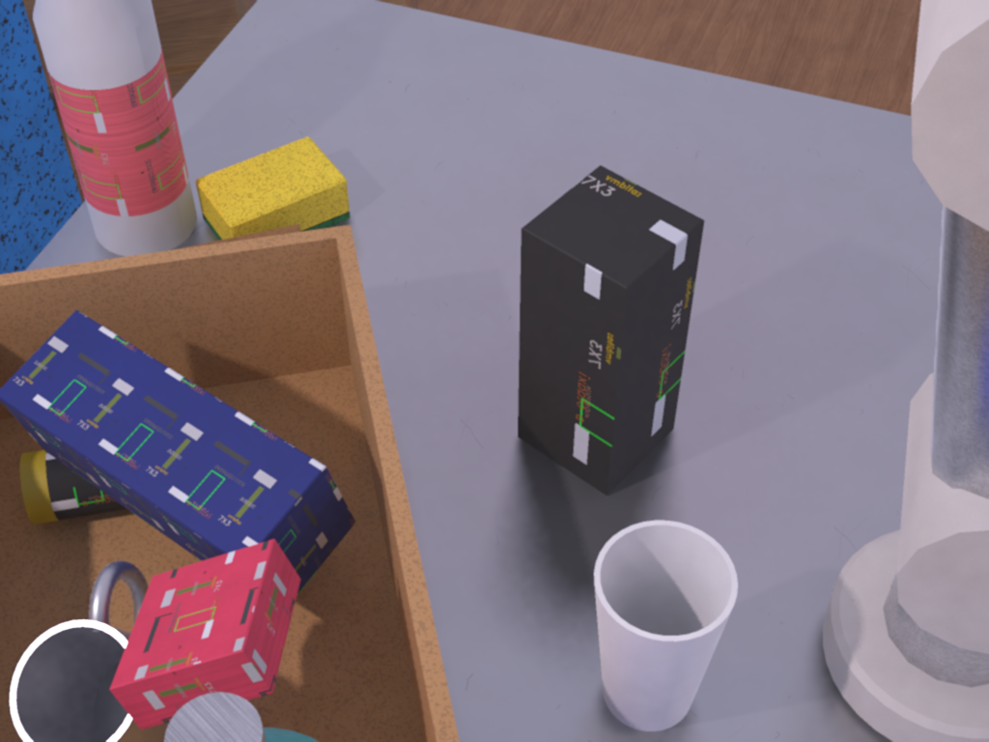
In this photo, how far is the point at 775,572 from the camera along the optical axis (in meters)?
0.837

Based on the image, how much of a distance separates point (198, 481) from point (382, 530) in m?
0.154

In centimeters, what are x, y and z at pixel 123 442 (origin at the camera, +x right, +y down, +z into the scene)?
(-20.1, 3.9, 75.4)

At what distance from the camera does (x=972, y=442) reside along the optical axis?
619mm

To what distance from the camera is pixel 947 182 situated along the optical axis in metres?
0.493

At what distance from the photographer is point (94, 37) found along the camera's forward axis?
2.892ft

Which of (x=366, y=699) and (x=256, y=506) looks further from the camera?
(x=366, y=699)

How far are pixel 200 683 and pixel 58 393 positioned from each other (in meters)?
0.220

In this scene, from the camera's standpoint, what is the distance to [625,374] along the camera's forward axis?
2.614 feet

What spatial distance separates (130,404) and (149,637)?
15.4 centimetres

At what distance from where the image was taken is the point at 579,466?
875 mm

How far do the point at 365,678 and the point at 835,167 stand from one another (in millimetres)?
563

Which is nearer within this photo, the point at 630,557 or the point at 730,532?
the point at 630,557

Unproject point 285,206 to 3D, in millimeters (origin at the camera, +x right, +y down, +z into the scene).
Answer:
(-151, -119, 1003)

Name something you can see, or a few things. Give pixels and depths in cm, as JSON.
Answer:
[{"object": "cup", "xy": [662, 600], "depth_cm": 76.3}]

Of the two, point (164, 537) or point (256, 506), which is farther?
point (164, 537)

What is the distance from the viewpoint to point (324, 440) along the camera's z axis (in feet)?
2.959

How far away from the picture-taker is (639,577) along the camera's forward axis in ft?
2.457
